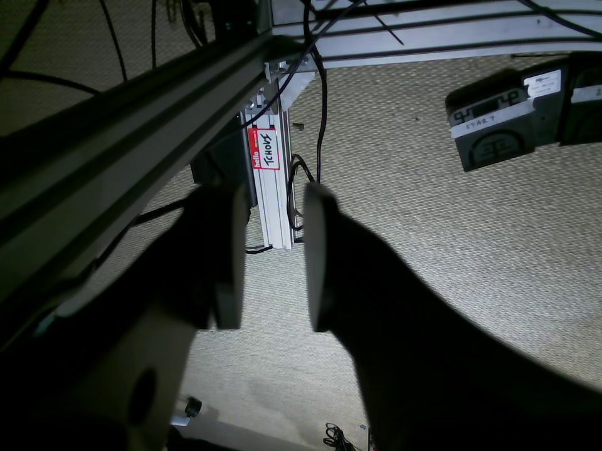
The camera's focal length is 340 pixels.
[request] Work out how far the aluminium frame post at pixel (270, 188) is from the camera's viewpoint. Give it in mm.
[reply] 637 millimeters
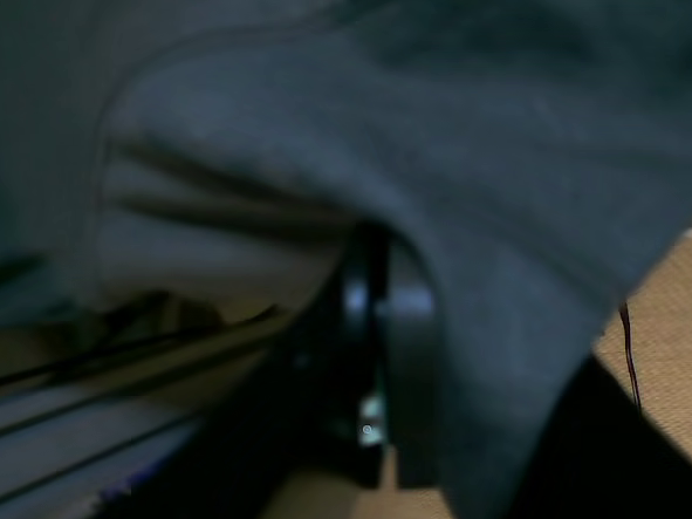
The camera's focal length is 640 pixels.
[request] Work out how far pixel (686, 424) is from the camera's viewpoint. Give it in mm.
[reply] 779 millimeters
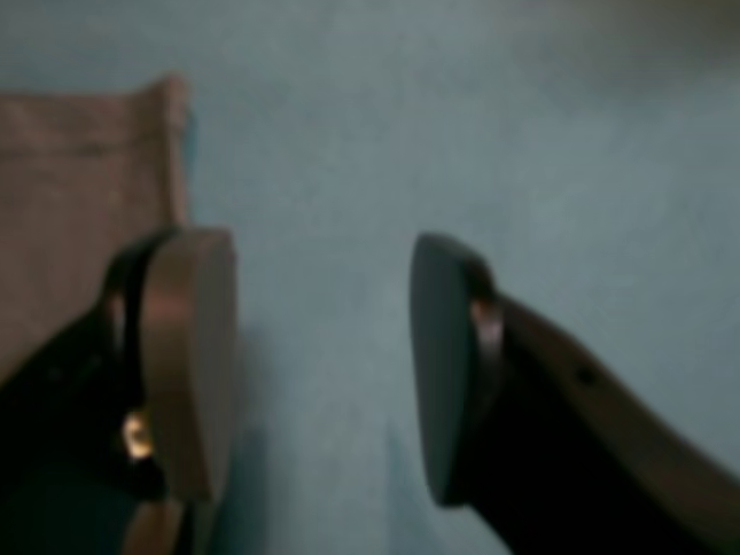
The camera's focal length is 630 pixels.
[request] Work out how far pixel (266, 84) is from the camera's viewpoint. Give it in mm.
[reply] 186 millimeters
